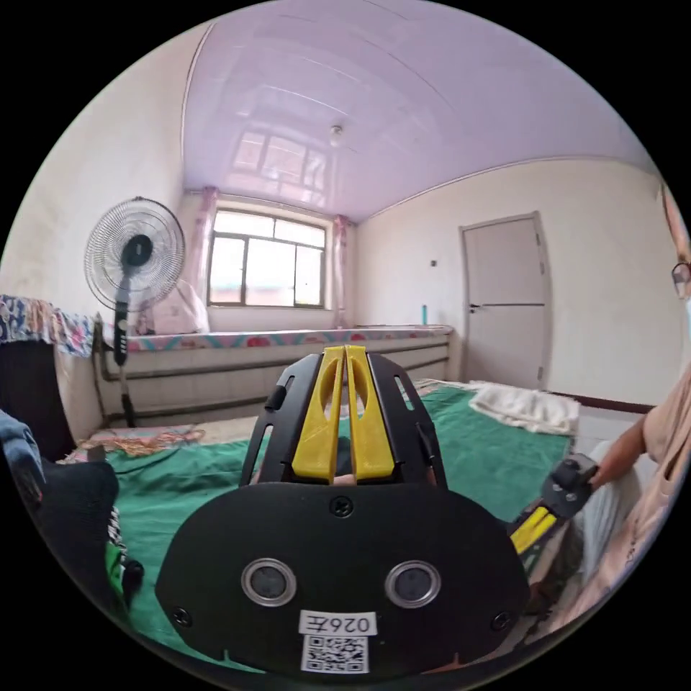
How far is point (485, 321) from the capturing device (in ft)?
7.820

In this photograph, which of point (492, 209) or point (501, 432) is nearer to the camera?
point (501, 432)

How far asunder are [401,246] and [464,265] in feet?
4.109

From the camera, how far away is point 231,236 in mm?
2759

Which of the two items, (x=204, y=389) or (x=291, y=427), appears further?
(x=204, y=389)

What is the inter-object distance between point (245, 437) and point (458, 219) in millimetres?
3654

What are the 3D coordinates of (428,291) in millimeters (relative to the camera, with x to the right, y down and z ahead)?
(1301, -964, 3032)

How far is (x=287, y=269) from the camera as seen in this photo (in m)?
3.418

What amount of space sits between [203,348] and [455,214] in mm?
3683

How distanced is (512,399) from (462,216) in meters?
2.908

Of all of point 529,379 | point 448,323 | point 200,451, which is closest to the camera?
point 200,451

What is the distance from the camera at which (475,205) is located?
2213mm

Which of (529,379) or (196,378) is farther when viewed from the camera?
(529,379)

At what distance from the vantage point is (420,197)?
2876 millimetres

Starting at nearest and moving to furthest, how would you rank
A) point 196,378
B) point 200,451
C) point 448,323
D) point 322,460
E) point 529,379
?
point 322,460 < point 200,451 < point 196,378 < point 529,379 < point 448,323

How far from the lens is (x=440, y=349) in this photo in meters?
2.795

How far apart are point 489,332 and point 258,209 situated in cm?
425.9

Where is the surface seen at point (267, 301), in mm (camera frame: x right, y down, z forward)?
(-1395, -876, 3290)

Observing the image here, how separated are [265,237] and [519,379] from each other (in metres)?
4.493

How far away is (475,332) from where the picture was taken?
2.522m

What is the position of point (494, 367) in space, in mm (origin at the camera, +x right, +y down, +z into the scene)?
(1982, 210, 2310)

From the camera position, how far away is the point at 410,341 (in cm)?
238.4

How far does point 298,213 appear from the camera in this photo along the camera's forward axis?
331.2 cm
